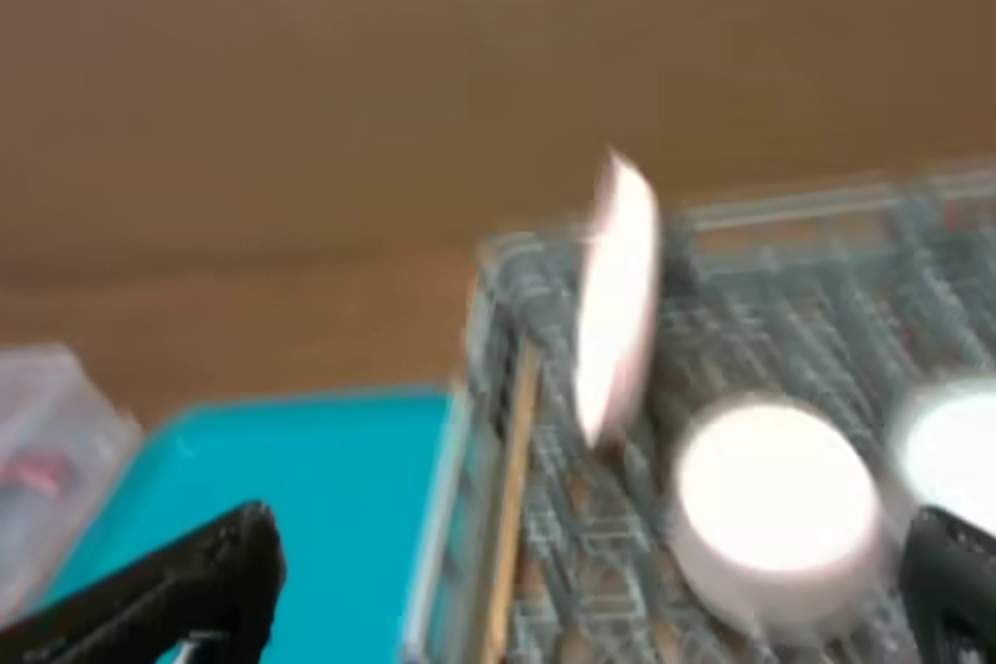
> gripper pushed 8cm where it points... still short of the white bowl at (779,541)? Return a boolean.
true
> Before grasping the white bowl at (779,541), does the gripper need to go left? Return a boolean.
false
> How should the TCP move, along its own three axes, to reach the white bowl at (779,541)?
9.4cm right, then 17.1cm down, then 17.2cm forward
